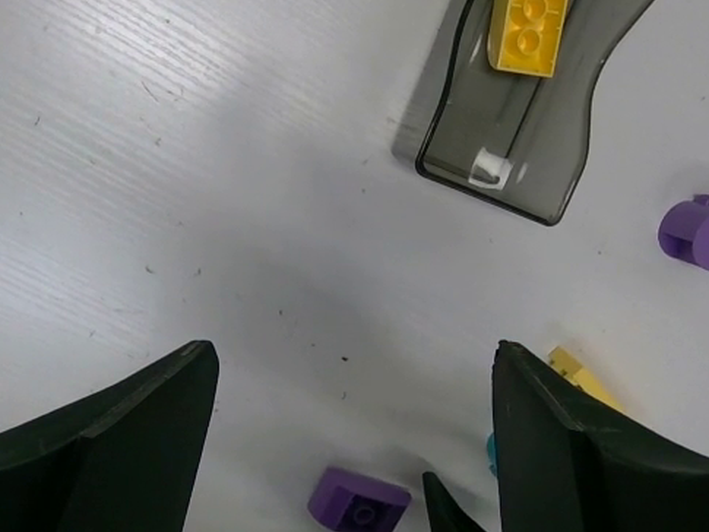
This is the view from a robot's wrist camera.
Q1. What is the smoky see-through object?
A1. It is a dark, transparent plastic piece shaped like a shallow tray.

Q2. Let me know the depth of the small purple lego at (360, 500). (in cm) Tell me briefly.
A2. Somewhere near 35.4 cm.

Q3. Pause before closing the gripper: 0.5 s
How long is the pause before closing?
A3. 0.5 s

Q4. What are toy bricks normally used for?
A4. They are used for building things by joining them together.

Q5. Does point (268, 455) or point (103, 28) sit farther from the camera? Answer in a sentence.
A5. Point (268, 455) is the more distant one.

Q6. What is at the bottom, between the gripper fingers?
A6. It is a purple toy block.

